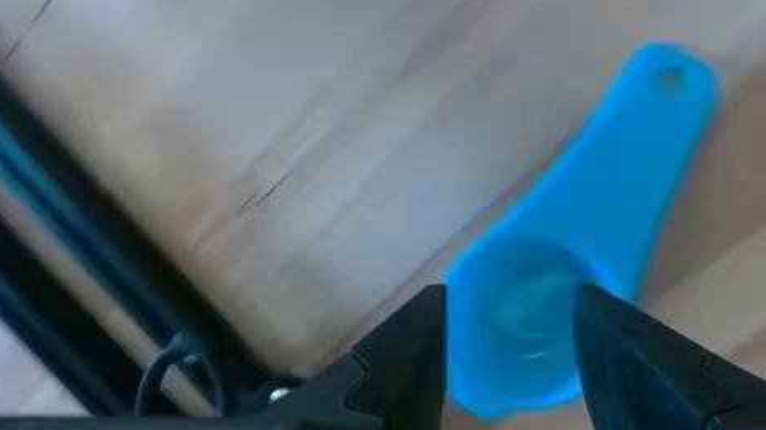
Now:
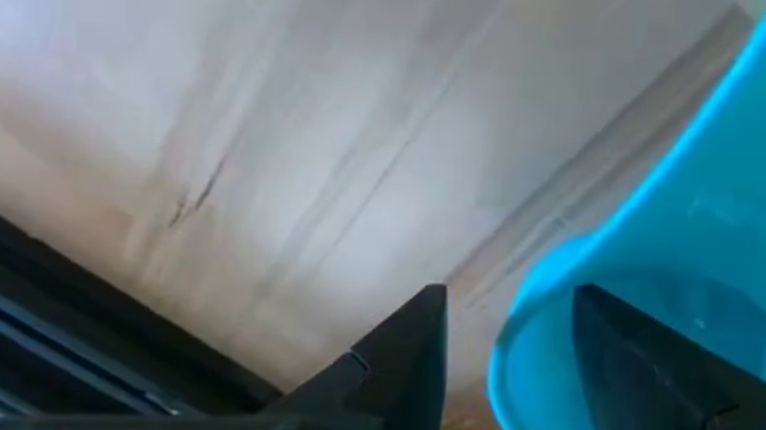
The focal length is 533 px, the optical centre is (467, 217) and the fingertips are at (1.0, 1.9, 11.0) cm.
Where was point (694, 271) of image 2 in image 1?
[555, 244]
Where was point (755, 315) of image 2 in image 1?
[584, 269]
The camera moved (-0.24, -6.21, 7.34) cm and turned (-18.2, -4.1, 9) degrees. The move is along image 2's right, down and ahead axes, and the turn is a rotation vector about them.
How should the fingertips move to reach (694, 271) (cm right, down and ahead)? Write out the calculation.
In image 1: (555, 244)
Lens distortion: small
Corrected for the turn = (555, 244) rotated by (18.2, 4.1, -9) degrees = (589, 53)
Disparity in y = 53 - 271 = -218 px
Pixels from centre = 53 - 217 = -164 px
Depth = (focal length × move down - pixels from centre × move ahead) / disparity = (533 × (-6.21) - (-164) × 7.34) / (-218) = (-3309.93 - (-1203.76)) / (-218) = -2106.17 / (-218) = 9.7 cm
Right of the camera = (x - centre x) × depth / focal length = (694 - 467) × 9.7 / 533 = 4.1 cm
Down from the camera = (y - centre y) × depth / focal length = (271 - 217) × 9.7 / 533 = 1.0 cm
From the fingertips = (right, down, depth) - fingertips = (4.1, 1.0, 9.7) - (1.0, 1.9, 11.0) = (3.1, -0.9, -1.3) cm
Is that point where the fingertips would close? maybe
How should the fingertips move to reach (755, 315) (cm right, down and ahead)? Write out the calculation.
In image 1: (584, 269)
Lens distortion: small
Corrected for the turn = (584, 269) rotated by (18.2, 4.1, -9) degrees = (622, 74)
Disparity in y = 74 - 315 = -241 px
Pixels from centre = 74 - 217 = -143 px
Depth = (focal length × move down - pixels from centre × move ahead) / disparity = (533 × (-6.21) - (-143) × 7.34) / (-241) = (-3309.93 - (-1049.62)) / (-241) = -2260.31 / (-241) = 9.4 cm
Right of the camera = (x - centre x) × depth / focal length = (755 - 467) × 9.4 / 533 = 5.1 cm
Down from the camera = (y - centre y) × depth / focal length = (315 - 217) × 9.4 / 533 = 1.7 cm
From the fingertips = (right, down, depth) - fingertips = (5.1, 1.7, 9.4) - (1.0, 1.9, 11.0) = (4.1, -0.2, -1.6) cm
Is that point where the fingertips would close? maybe
